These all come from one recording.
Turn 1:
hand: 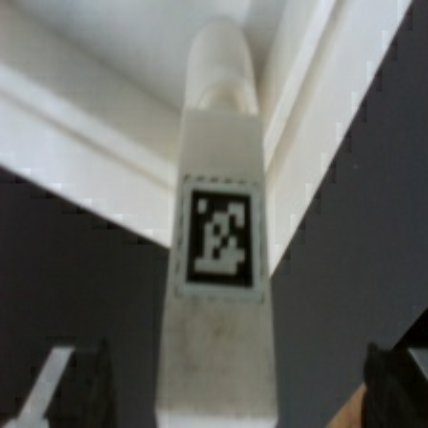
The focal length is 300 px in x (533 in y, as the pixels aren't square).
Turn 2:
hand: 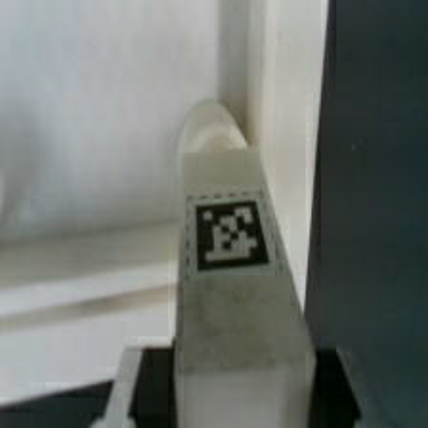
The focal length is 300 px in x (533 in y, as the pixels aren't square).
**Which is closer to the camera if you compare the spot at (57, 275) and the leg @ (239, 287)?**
The leg @ (239, 287).

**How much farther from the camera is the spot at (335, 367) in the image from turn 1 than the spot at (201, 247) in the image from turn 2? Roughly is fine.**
178 mm.

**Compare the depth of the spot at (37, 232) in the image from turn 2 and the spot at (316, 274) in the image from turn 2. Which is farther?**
The spot at (316, 274) in the image from turn 2.

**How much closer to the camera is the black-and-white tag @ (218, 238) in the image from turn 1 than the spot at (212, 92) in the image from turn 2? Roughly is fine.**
57 mm.

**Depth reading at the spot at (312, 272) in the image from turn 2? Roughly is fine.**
~187 mm.

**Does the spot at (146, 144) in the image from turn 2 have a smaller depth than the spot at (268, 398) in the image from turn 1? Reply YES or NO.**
NO.

